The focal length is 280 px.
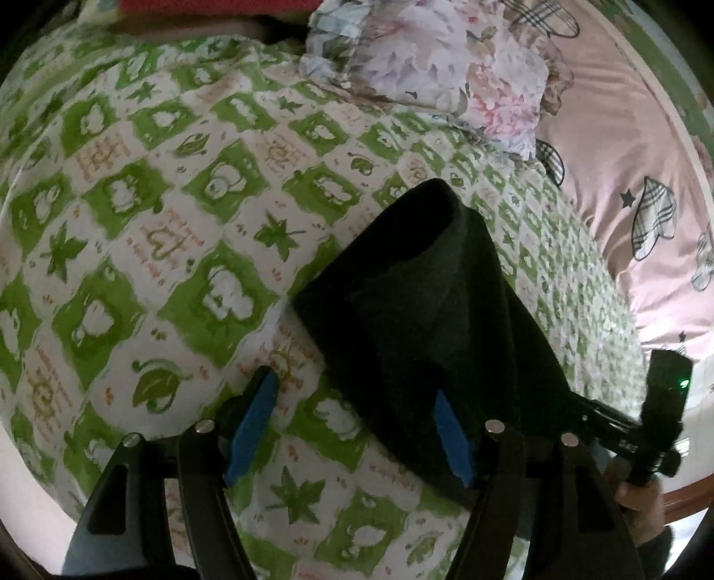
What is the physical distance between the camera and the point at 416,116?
10.53 inches

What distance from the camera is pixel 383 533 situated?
0.102 m

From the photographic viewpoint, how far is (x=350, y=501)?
0.338 ft

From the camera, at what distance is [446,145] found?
273 millimetres

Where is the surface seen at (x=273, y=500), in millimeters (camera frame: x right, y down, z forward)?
(-33, 84, 90)

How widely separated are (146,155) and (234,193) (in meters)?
0.065

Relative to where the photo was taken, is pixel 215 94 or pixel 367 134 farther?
pixel 367 134

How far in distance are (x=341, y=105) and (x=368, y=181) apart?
99 millimetres

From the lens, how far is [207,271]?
0.111 metres

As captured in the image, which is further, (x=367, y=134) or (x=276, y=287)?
(x=367, y=134)

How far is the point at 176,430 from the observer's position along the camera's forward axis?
8.4 centimetres

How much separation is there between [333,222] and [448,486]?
0.542 ft

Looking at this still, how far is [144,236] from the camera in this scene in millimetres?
100

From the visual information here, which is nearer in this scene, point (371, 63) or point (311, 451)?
point (311, 451)

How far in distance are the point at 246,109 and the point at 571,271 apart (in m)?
0.463

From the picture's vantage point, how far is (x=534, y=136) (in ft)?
1.116

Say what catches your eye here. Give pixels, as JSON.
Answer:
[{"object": "floral pillow", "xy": [437, 66]}]

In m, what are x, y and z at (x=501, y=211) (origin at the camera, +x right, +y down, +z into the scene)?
(0.176, -0.104, 0.277)
